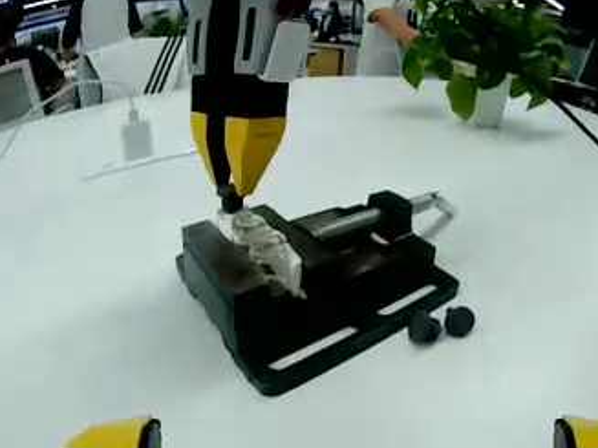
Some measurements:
**Question:** Give me the depth of the vise located at column 337, row 293. Round it.
**Answer:** 8 inches

**Question:** depth from camera for the stoppers located at column 461, row 322
Round it.
**Answer:** 8 inches

**Question:** Out of the potted plant located at column 485, row 53 and the spot at column 247, row 183, which one is the farther away?
**Answer:** the potted plant located at column 485, row 53

